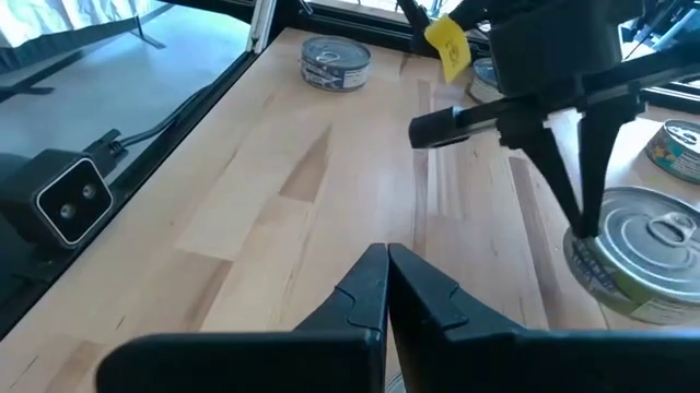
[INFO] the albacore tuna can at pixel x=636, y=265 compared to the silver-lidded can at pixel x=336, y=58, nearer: albacore tuna can
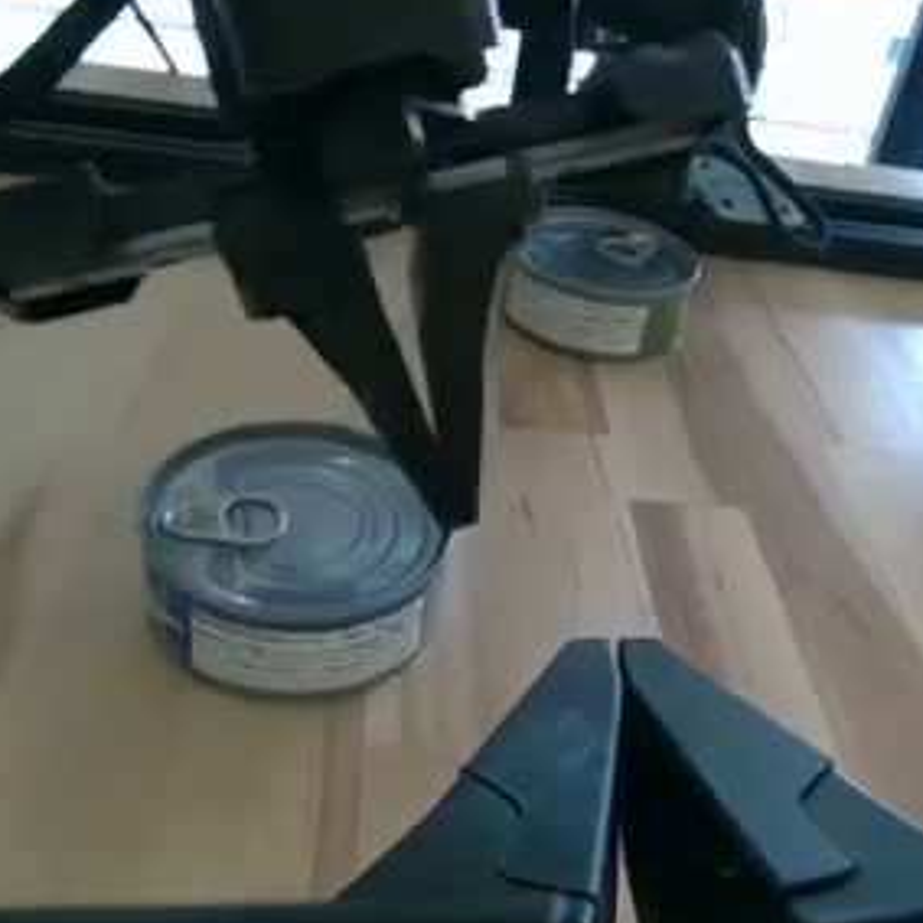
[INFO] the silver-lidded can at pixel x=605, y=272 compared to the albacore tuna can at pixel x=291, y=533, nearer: albacore tuna can
